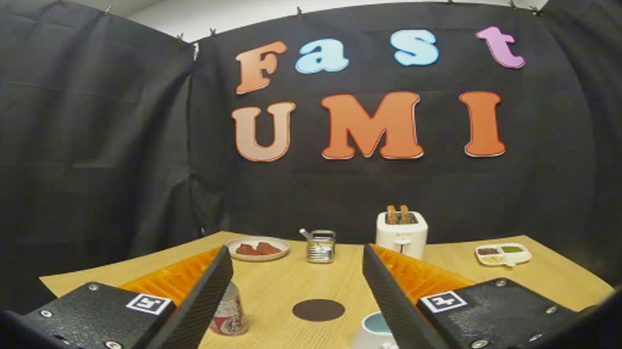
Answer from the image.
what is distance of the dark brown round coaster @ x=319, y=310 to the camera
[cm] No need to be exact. 49 centimeters
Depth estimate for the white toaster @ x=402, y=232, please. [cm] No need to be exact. 61 centimeters
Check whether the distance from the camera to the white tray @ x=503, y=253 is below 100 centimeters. yes
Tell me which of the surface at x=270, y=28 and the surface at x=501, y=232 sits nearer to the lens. the surface at x=501, y=232
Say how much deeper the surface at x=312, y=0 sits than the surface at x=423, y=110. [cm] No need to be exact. 40 centimeters
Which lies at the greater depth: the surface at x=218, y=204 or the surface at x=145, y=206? the surface at x=218, y=204
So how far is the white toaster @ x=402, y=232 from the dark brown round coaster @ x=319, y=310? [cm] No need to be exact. 28 centimeters
